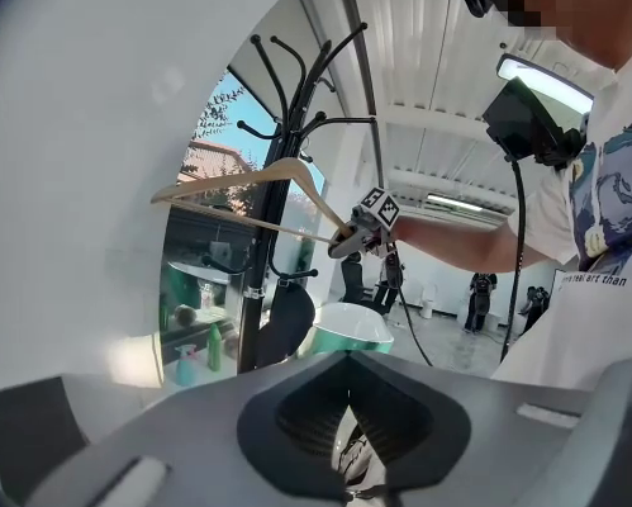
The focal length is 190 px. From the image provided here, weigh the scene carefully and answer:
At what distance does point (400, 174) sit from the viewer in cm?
339.7

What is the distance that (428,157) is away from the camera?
8.522ft

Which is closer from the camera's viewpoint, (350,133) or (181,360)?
(181,360)

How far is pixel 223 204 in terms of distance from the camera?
3.291 ft

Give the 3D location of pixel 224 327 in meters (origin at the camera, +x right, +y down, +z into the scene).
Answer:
(-0.616, 0.484, 1.195)

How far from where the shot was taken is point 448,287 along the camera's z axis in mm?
3561

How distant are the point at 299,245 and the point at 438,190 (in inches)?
121.55

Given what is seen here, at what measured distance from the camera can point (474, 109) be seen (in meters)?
1.33

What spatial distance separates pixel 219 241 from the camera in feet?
3.17

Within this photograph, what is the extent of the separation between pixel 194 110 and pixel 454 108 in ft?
7.92

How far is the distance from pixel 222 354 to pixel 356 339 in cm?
75.2

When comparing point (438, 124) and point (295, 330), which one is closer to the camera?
point (295, 330)

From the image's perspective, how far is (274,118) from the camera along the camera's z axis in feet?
3.68

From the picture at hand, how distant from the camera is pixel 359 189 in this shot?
114.57 inches

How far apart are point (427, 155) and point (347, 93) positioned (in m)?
1.77

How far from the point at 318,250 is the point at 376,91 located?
1.77 metres

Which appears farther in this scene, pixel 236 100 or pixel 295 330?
pixel 236 100

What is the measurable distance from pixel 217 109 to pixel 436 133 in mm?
2508

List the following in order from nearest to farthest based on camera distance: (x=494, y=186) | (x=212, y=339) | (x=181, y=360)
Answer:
1. (x=181, y=360)
2. (x=212, y=339)
3. (x=494, y=186)

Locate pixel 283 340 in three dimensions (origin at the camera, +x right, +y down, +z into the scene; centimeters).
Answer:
(-8.5, 21.2, 44.9)

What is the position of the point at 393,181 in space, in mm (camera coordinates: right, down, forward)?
(1564, -1509, 3619)

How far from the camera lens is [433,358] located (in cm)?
198.0

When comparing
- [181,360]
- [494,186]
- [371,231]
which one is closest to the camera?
[371,231]
